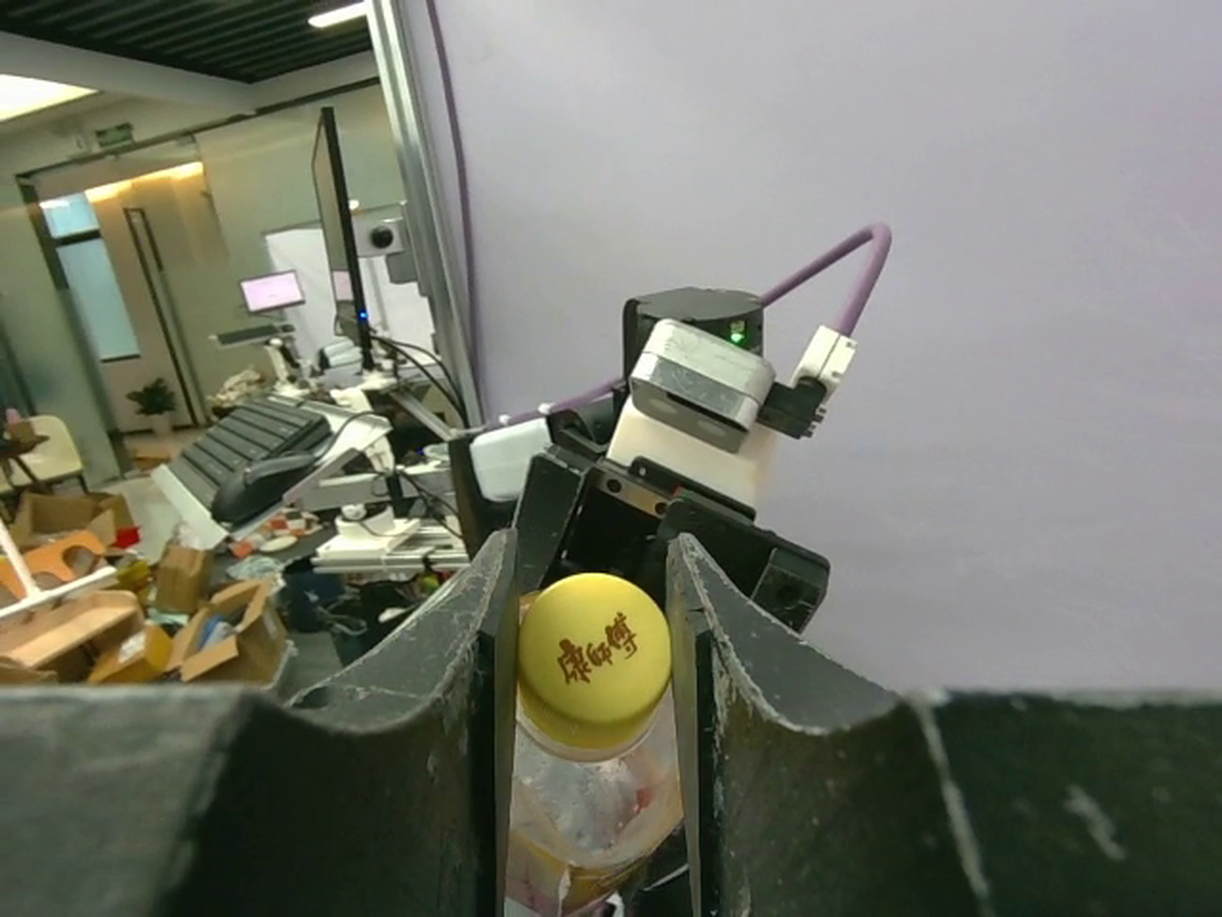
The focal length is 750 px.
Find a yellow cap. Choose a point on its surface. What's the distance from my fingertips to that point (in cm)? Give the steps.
Where the fingertips would meet: pixel (597, 549), depth: about 14.9 cm
Yellow cap: pixel (596, 635), depth: about 13.6 cm
Forward = object depth - fingertip depth = 13.6 - 14.9 = -1.3 cm
Right of the fingertips: about 0.0 cm
Down from the fingertips: about 1.4 cm
Total distance = sqrt(forward^2 + right^2 + down^2) = sqrt((-1.3)^2 + 0.0^2 + 1.4^2) = 1.9 cm
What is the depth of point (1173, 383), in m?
0.642
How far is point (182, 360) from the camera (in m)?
5.100
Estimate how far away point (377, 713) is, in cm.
6.8
